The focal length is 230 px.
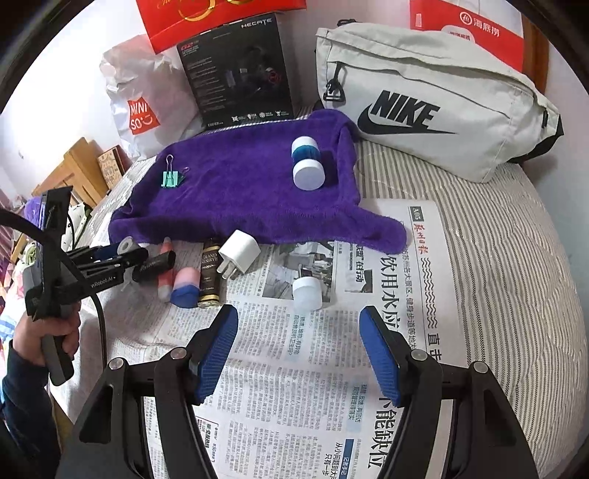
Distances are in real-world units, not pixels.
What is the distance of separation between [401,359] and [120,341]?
0.870ft

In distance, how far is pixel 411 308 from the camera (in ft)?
0.55

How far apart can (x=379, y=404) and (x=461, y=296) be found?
0.392 feet

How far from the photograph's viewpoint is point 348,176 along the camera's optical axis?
220 mm

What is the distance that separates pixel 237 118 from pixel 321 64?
22.1 cm

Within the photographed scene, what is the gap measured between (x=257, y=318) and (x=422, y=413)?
0.519 feet

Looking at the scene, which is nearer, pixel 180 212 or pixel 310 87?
pixel 180 212

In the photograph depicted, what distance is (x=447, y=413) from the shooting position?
0.368 feet

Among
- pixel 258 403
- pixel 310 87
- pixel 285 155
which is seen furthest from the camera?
pixel 310 87

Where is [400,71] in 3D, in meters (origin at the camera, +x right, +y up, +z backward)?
(0.134, 0.237, -0.208)

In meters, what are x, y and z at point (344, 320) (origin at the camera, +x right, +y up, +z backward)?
(0.036, -0.056, -0.174)

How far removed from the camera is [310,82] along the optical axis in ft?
1.30

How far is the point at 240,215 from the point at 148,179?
243 millimetres

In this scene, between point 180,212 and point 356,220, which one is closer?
point 356,220

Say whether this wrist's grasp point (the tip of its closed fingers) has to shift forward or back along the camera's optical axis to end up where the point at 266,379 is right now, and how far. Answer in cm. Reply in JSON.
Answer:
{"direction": "forward", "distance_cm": 1.9}

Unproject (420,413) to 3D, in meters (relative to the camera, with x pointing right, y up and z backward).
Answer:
(0.035, -0.047, -0.046)

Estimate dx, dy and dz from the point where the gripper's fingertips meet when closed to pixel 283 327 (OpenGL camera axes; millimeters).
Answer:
(-14, -26, -49)

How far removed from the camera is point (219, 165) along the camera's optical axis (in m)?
0.33

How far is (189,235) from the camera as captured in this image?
0.789ft

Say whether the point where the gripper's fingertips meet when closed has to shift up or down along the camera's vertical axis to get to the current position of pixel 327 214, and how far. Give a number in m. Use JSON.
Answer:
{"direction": "up", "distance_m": 0.067}

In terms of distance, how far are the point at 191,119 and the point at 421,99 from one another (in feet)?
1.50

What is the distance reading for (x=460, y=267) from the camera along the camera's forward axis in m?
0.18

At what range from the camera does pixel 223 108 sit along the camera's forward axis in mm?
394

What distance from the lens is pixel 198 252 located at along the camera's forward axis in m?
0.24

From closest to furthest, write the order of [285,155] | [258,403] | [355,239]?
1. [258,403]
2. [355,239]
3. [285,155]

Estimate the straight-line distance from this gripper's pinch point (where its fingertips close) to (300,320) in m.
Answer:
0.06

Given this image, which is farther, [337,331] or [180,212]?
[180,212]
